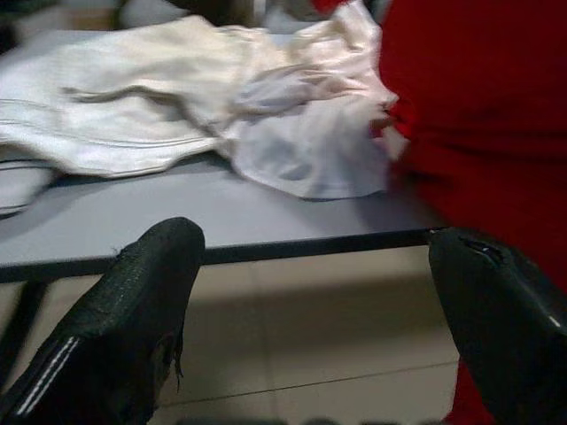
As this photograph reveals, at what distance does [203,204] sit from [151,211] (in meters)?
0.032

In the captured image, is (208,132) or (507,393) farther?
(208,132)

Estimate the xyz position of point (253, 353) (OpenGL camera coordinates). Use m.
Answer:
(-0.081, -0.351, -0.890)

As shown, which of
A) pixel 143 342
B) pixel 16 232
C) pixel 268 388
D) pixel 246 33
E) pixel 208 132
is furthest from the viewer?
pixel 268 388

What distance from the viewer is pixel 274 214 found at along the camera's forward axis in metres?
0.230

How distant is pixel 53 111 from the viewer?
0.832 ft

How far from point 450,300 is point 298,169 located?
18.2 cm

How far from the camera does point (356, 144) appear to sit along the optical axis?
27.2cm

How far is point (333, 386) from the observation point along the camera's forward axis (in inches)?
33.16

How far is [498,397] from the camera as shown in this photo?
0.232 ft

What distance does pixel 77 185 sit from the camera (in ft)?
0.779

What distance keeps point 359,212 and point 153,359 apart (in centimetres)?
18.4

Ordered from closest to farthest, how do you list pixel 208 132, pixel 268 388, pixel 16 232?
pixel 16 232 → pixel 208 132 → pixel 268 388

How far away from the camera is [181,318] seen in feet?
0.261

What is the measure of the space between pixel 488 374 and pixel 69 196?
242 millimetres

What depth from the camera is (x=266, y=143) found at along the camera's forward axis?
10.58 inches

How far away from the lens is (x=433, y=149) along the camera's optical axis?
0.767ft

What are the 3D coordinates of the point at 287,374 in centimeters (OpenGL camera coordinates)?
(0.2, -38.9, -85.7)

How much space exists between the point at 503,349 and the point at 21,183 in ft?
0.850

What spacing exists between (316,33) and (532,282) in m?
0.419

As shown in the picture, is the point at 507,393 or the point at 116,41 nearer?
the point at 507,393

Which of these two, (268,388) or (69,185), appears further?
(268,388)

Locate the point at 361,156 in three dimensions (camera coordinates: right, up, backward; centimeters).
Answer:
(5.5, 4.1, -26.6)
